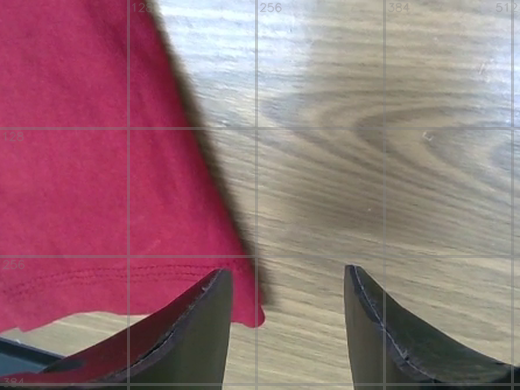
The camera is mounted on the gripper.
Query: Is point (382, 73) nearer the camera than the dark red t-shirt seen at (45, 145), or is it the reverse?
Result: point (382, 73)
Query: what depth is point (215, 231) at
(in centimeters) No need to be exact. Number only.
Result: 17
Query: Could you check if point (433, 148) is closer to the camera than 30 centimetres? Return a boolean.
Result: true
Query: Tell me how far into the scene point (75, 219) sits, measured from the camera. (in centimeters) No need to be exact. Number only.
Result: 19
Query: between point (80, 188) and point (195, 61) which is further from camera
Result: point (80, 188)
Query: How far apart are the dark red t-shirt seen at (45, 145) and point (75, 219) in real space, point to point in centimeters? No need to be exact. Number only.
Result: 3
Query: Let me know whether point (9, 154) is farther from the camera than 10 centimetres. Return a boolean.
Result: true
